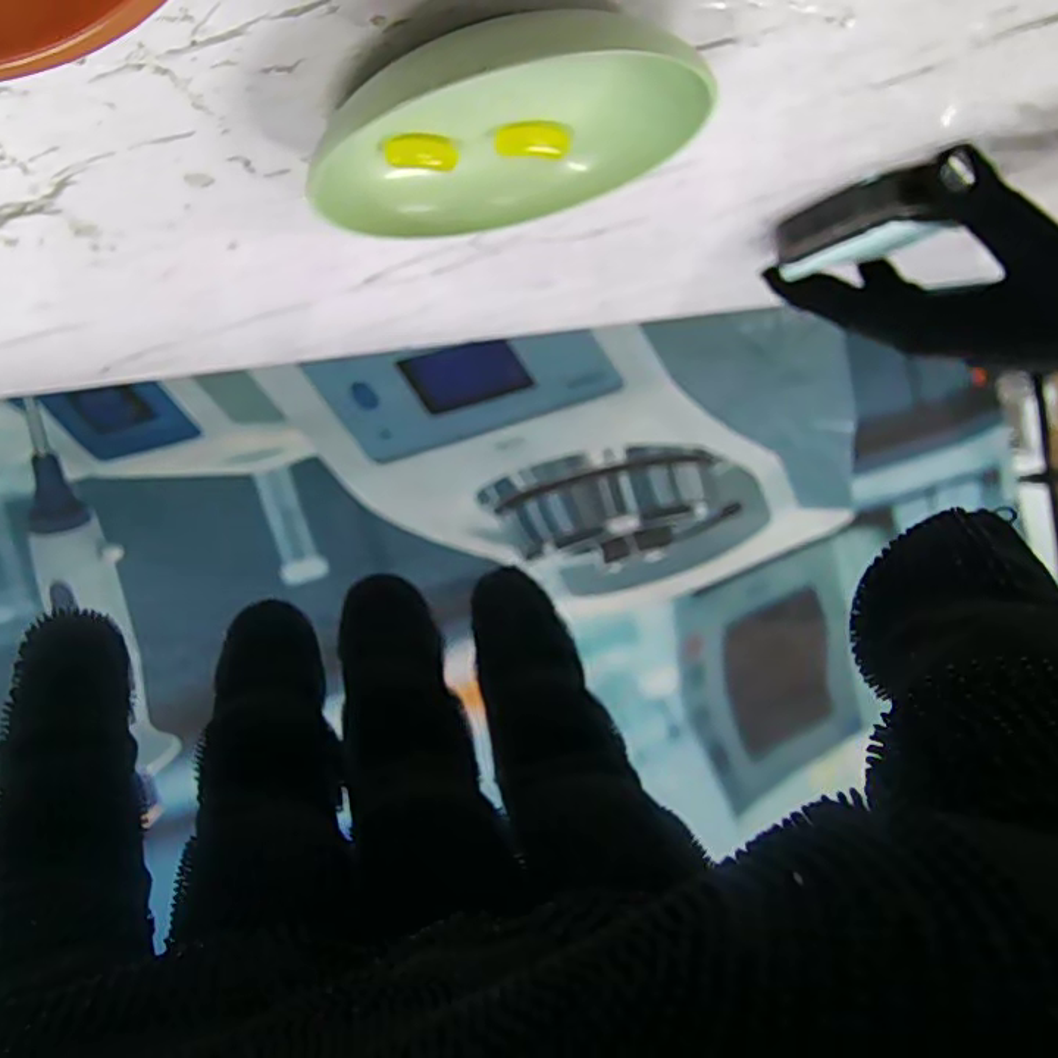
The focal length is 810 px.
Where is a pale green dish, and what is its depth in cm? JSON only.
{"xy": [415, 163], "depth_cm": 21.3}
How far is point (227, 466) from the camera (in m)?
0.65
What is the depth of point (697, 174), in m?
0.28
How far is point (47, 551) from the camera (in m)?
0.57
